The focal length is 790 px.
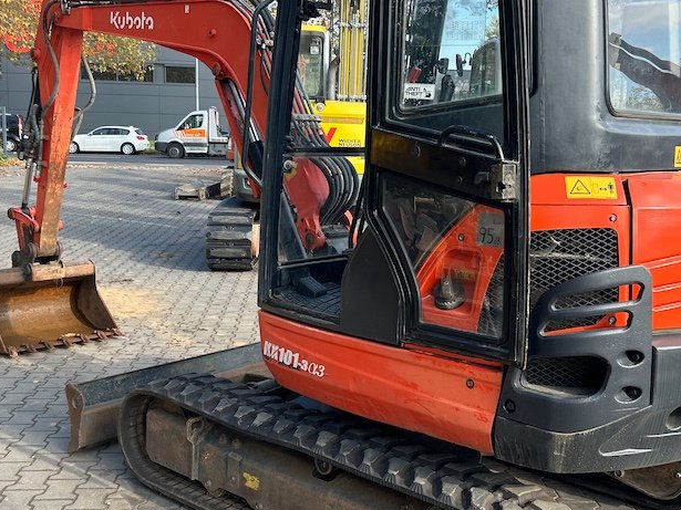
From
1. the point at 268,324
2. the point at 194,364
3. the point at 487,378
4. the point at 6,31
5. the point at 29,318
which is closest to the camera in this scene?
the point at 487,378

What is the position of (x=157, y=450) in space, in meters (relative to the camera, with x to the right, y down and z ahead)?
(-0.93, 1.00, 4.15)

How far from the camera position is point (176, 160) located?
31.0m

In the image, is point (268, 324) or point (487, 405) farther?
point (268, 324)

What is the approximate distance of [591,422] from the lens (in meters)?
2.63

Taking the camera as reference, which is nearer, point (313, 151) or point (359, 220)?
point (359, 220)

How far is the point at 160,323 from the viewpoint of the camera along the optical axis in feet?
24.1

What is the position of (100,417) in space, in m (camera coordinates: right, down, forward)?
(-1.34, 0.91, 4.55)

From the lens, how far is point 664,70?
9.98 ft

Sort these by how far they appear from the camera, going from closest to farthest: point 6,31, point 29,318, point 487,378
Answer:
point 487,378
point 29,318
point 6,31

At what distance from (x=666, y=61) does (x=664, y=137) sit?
1.26 feet

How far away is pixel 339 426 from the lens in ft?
11.3

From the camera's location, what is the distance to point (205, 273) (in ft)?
31.6

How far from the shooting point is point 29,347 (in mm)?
6257

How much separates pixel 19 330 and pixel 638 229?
528 centimetres

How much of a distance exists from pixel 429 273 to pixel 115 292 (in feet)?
20.2

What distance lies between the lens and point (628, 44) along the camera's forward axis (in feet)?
9.35

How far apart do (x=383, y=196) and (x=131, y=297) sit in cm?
582

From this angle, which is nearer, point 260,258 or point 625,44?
point 625,44

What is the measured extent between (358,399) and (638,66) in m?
1.70

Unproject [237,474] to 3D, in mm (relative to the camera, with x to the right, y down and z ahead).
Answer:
(-471, 1012, 3729)

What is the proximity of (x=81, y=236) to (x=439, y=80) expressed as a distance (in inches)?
394

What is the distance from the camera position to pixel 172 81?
41270 millimetres
